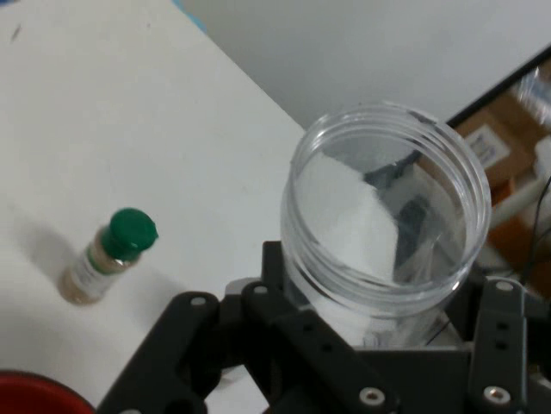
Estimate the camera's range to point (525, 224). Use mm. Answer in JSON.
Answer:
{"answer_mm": 1203}
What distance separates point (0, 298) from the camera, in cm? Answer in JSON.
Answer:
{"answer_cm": 40.0}
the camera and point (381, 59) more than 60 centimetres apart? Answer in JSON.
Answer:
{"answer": true}
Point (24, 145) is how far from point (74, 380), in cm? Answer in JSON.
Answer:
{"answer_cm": 22.2}
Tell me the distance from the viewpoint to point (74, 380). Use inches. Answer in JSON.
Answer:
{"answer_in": 15.8}
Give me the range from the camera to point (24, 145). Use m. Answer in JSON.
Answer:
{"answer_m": 0.486}
